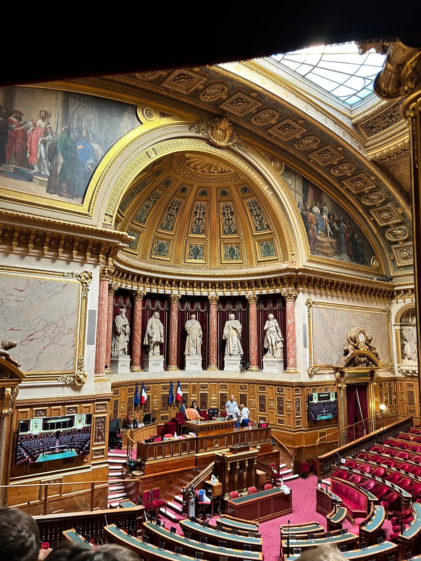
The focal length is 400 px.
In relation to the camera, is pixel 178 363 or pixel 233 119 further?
pixel 178 363

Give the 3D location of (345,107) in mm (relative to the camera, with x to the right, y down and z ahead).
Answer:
(6345, -8149, 18766)

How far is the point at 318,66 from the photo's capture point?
16.5 meters

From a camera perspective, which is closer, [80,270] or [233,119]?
[80,270]

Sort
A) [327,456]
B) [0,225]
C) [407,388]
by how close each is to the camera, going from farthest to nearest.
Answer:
[407,388] → [327,456] → [0,225]

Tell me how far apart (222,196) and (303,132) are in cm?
515

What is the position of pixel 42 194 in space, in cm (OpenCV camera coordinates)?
(-524, -268, 1243)

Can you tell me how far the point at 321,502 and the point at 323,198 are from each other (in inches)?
569

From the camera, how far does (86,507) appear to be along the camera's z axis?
36.7 feet

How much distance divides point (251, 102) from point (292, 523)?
15.4 metres

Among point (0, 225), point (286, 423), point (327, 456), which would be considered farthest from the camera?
point (286, 423)

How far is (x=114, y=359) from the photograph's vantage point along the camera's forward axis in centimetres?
1823

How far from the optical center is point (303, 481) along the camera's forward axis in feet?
54.4

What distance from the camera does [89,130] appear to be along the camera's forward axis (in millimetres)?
13898

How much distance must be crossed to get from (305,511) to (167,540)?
6421mm

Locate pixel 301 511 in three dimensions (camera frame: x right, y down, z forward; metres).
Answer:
(3.03, 7.70, 13.31)

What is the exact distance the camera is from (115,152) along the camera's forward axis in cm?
1432

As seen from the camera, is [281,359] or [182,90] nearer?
[182,90]

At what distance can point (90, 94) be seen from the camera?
14.0 metres

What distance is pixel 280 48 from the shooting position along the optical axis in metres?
2.13

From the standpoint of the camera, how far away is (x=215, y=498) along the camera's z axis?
13.0 metres

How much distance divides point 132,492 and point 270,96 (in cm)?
1517

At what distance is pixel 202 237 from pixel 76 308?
1038 centimetres
